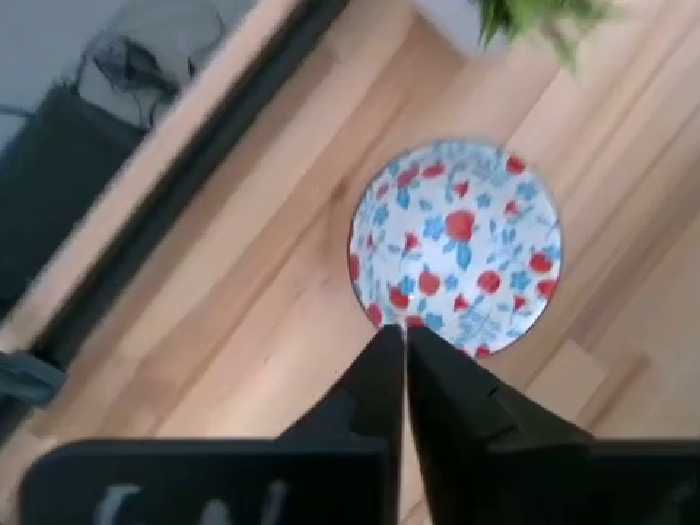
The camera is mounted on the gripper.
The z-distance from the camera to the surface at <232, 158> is 282 mm.
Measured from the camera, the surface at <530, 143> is 303 mm away.
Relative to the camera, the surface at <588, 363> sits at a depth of 321 mm.
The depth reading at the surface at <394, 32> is 288 mm.
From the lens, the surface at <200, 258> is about 282 mm away.
